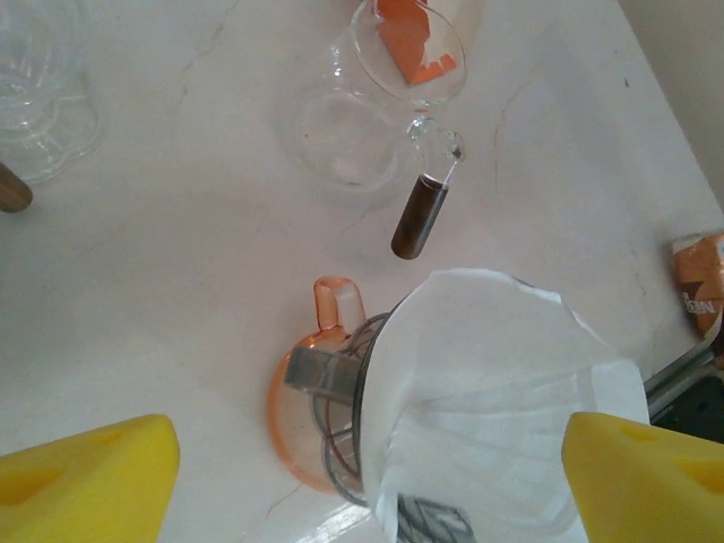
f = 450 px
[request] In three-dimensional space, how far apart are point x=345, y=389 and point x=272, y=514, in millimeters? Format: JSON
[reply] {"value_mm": 170}
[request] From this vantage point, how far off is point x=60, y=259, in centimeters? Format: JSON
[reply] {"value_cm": 25.9}
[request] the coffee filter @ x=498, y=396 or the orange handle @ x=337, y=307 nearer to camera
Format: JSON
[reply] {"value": "coffee filter"}
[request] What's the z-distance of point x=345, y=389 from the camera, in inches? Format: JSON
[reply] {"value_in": 5.7}
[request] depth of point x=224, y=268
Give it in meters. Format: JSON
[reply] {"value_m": 0.293}
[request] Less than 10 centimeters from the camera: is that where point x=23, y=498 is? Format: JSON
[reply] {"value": true}
